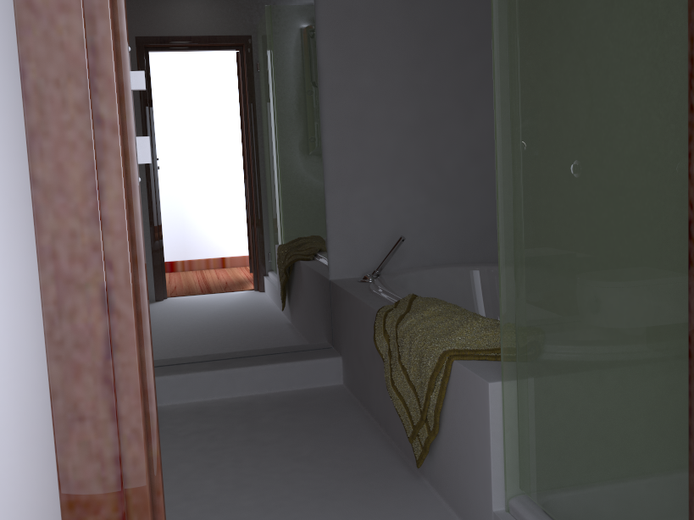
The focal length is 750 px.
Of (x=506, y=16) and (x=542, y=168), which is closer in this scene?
(x=542, y=168)

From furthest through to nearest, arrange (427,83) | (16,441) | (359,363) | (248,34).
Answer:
(427,83), (248,34), (359,363), (16,441)

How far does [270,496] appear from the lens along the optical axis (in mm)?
2299

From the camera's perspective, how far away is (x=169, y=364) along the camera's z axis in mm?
3377

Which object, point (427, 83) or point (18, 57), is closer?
point (18, 57)

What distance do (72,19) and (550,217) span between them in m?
1.16

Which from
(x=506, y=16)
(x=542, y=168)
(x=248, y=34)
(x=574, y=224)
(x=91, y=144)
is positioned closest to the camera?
(x=91, y=144)

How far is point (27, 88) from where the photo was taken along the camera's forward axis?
65cm

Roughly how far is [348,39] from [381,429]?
1758 mm

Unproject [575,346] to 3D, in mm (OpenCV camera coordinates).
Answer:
(465, 176, 1535)

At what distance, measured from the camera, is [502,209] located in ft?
5.77

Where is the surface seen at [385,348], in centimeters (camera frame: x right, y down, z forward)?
(13, 30, 252)

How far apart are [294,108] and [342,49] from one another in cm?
36

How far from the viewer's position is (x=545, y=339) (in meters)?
1.66

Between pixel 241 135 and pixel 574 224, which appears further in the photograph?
pixel 241 135

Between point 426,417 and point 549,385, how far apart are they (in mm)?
645

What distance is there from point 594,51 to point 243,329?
93.1 inches

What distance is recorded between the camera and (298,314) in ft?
11.5

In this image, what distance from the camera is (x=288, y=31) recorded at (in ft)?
10.9

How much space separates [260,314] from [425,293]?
0.76 metres

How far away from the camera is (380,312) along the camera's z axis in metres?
2.68

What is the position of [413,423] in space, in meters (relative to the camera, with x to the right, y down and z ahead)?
(0.20, 0.50, 2.30)

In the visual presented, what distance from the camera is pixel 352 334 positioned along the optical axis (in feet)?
10.4
